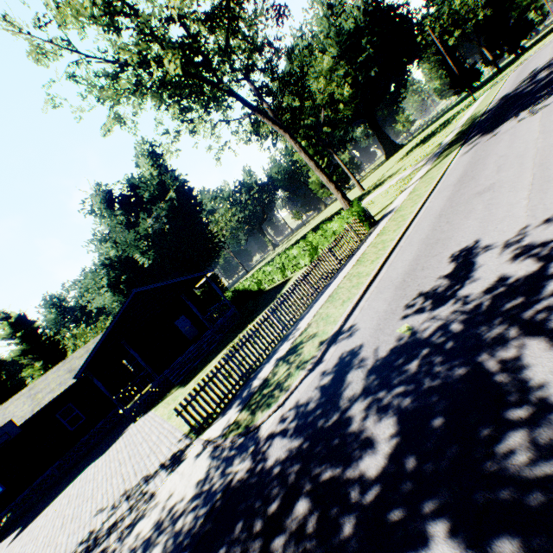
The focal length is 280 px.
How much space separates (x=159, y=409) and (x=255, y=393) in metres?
10.2

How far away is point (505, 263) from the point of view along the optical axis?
5660 millimetres

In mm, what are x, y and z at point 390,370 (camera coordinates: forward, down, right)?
(5391, 1828, 2215)

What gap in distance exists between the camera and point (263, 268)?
82.2ft

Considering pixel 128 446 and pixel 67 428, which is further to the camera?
pixel 67 428

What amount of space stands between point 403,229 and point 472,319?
781 cm

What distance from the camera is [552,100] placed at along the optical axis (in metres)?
13.2

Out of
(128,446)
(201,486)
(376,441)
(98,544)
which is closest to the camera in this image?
(376,441)

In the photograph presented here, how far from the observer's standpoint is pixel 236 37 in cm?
1867

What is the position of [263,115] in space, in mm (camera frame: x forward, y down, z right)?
(18328, -10682, -830)

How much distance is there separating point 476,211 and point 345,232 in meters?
7.18

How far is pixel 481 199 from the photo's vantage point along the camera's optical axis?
9.24 metres

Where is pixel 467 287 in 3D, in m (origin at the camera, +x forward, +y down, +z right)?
(5.89, 0.23, 4.06)

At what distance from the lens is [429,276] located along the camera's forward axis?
737 cm

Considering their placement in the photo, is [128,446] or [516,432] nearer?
[516,432]

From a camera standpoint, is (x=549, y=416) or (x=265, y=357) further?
(x=265, y=357)

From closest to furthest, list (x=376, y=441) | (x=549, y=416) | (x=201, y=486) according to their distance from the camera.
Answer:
(x=549, y=416) < (x=376, y=441) < (x=201, y=486)

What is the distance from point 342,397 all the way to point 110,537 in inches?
302

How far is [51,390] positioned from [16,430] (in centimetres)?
294

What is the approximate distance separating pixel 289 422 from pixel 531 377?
4483mm

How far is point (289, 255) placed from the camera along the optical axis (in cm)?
2188

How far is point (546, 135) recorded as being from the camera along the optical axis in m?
10.0

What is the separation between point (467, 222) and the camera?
27.8 ft
